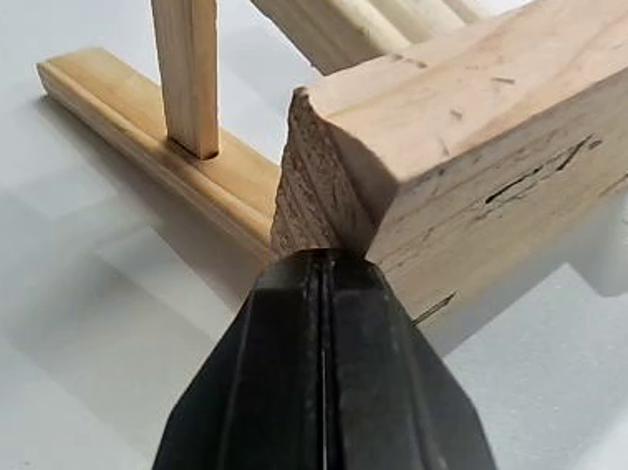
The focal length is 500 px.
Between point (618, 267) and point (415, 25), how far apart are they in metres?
0.183

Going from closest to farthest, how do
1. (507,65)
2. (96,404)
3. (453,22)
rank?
(507,65) < (453,22) < (96,404)

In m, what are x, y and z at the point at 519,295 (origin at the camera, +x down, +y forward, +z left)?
(0.026, 0.221, -0.090)

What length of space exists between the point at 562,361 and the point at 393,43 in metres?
0.155

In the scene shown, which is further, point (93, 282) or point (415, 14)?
point (93, 282)

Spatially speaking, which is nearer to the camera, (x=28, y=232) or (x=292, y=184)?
(x=292, y=184)

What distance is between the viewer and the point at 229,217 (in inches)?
8.33

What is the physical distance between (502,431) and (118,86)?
230 mm

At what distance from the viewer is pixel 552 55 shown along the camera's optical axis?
9.7 cm

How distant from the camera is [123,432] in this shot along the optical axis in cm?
16.7

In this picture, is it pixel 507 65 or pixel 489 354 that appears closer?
pixel 507 65

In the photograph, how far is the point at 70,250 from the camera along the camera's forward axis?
209 millimetres

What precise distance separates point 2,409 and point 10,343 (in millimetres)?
24

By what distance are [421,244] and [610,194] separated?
0.188 m

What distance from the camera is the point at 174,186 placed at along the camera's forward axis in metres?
0.226

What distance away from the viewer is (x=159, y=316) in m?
0.195

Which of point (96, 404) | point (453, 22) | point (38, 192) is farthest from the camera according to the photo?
point (38, 192)

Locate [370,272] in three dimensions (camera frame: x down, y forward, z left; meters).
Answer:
(0.006, 0.084, -0.009)

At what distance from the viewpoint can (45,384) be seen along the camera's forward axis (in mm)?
174

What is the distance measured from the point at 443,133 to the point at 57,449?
0.513ft

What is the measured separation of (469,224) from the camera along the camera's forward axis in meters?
0.115

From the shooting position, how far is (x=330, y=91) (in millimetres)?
84

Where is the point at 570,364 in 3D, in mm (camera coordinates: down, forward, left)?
(51, 202, -102)
